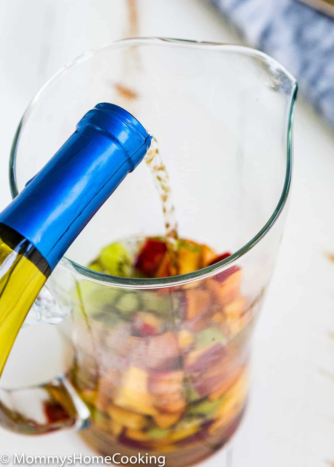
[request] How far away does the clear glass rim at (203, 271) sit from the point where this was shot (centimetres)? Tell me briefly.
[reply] The camera is separated from the clear glass rim at (203, 271) by 34 centimetres.
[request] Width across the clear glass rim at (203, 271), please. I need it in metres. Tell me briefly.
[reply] The breadth of the clear glass rim at (203, 271) is about 0.12 metres.
